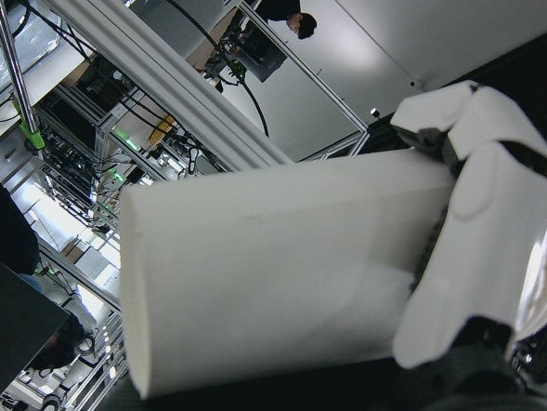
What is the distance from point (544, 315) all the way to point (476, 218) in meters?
0.038

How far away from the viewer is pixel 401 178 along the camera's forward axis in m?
0.110

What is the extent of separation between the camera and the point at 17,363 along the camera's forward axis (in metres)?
0.626

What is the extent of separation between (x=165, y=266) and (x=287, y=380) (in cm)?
4.5

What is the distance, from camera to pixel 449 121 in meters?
0.105

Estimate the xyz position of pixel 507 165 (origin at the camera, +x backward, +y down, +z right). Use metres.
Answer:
(-0.088, -0.008, 0.048)

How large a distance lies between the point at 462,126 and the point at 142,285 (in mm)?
81

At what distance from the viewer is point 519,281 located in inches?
3.41

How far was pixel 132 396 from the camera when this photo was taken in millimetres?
107

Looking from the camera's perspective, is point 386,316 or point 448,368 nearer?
point 448,368

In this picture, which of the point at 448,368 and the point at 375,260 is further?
the point at 375,260

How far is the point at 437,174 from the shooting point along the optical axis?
0.111 metres

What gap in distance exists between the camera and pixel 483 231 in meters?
0.086

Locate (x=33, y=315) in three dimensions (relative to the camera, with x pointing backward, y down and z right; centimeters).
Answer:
(-64.9, 16.7, -36.4)

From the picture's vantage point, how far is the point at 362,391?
108 millimetres

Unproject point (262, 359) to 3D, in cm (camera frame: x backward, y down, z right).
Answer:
(-10.5, 3.7, -0.3)

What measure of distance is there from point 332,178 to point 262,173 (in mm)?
18

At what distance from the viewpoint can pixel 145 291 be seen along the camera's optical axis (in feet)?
0.303
